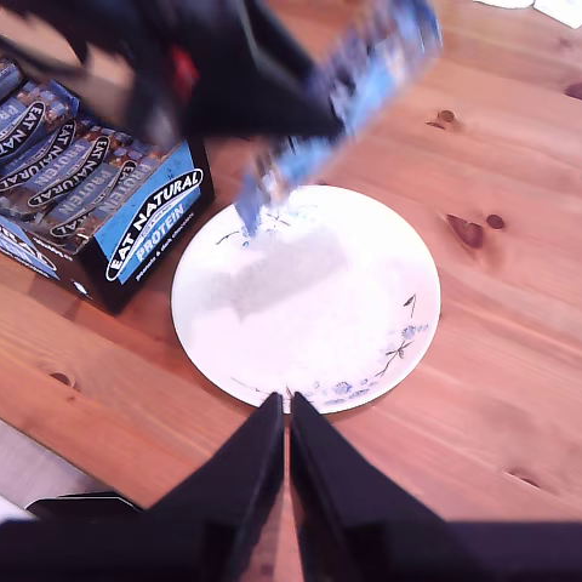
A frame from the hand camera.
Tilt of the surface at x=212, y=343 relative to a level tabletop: 36 degrees
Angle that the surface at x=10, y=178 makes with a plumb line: 85 degrees
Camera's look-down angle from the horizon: 59 degrees
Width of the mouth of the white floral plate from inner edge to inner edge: 18 centimetres
